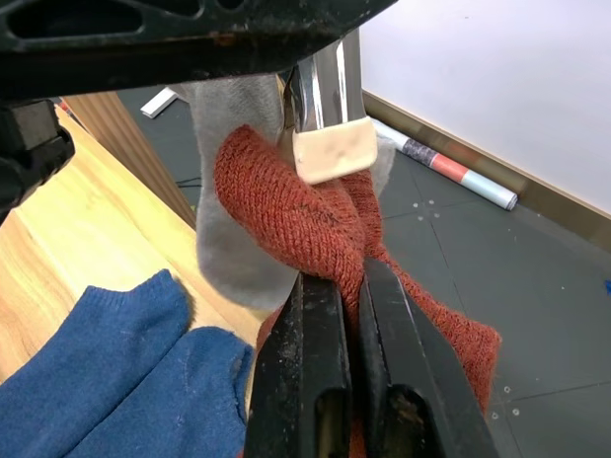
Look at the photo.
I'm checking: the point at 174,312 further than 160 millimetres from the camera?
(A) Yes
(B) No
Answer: A
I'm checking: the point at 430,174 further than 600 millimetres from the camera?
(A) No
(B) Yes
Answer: B
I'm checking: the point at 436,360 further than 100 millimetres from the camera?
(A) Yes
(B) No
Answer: B
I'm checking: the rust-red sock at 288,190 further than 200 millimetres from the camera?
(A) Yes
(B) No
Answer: B
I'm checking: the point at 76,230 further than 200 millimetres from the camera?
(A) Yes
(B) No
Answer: A
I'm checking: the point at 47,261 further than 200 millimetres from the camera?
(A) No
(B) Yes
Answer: B
